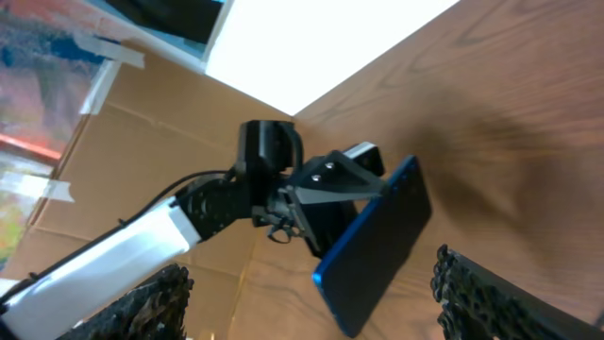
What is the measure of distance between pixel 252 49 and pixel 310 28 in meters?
0.208

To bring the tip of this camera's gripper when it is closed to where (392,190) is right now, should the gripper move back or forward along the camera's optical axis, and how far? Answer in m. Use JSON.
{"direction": "forward", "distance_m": 0.165}

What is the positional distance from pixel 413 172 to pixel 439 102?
0.294 meters

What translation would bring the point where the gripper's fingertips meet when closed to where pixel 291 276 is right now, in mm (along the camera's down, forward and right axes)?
(224, 640, -19)

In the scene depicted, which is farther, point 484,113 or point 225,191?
point 484,113

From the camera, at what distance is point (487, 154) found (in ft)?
1.319

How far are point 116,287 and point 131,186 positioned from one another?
651 millimetres

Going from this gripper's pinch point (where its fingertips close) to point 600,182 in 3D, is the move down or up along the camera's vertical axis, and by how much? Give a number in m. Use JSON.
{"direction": "up", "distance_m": 0.021}

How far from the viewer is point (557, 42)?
376 millimetres

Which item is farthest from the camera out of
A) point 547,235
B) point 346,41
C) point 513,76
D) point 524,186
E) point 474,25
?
point 346,41

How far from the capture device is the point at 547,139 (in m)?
0.344

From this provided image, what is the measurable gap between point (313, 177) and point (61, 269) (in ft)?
0.829

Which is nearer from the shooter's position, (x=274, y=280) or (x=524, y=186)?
(x=524, y=186)

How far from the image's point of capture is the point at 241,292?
0.970 m

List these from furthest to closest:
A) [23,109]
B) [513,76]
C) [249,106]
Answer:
[249,106], [23,109], [513,76]

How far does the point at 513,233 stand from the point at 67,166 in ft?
3.239

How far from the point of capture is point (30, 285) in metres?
0.276

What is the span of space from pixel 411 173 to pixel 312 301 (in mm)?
442

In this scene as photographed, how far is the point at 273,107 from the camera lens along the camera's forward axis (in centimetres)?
113.3

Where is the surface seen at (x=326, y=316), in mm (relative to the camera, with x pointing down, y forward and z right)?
(277, 569, 50)

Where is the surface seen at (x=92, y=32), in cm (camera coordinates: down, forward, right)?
(-39.5, 88.1, -60.0)

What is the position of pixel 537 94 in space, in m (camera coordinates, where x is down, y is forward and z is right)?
(-0.090, 0.373, 0.293)

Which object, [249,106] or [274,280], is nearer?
[274,280]

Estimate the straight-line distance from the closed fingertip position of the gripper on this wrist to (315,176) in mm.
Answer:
191

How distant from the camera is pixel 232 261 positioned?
0.999 meters

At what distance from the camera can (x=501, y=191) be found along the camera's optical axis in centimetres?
36.9

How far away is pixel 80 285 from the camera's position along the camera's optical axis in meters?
0.288
